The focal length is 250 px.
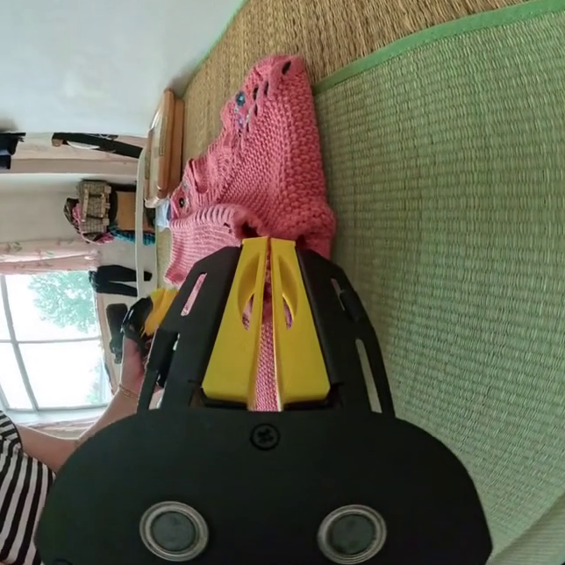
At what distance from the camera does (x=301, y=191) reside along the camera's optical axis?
0.645ft

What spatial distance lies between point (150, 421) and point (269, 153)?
0.808 feet

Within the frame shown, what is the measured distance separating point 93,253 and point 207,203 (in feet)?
9.157

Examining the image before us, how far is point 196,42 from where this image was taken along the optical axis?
14.49 inches

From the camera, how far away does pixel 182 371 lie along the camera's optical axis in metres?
0.066

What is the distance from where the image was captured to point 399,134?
152 millimetres

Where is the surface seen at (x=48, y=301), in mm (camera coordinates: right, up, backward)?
(-3052, -364, -2371)

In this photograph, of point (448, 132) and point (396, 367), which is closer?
point (448, 132)

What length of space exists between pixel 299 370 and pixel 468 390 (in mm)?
150

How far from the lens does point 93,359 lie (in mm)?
2916

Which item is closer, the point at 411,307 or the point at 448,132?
the point at 448,132

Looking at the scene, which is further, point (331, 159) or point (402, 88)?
point (331, 159)

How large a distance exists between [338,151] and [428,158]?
0.282ft

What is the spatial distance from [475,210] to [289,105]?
0.176 m

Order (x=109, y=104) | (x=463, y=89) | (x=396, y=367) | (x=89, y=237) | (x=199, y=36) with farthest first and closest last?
(x=89, y=237)
(x=109, y=104)
(x=199, y=36)
(x=396, y=367)
(x=463, y=89)

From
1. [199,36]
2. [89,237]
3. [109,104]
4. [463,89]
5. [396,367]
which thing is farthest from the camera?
[89,237]

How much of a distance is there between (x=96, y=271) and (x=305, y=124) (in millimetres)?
3119

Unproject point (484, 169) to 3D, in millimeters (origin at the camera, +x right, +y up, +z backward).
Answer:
(126, 63, -112)

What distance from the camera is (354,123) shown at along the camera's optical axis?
7.06 inches

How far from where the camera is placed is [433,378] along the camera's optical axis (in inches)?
6.27

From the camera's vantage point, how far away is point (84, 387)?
2907 mm

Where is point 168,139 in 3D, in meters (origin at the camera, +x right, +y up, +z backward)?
(-0.310, 0.380, -0.553)

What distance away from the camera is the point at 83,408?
293.2 cm
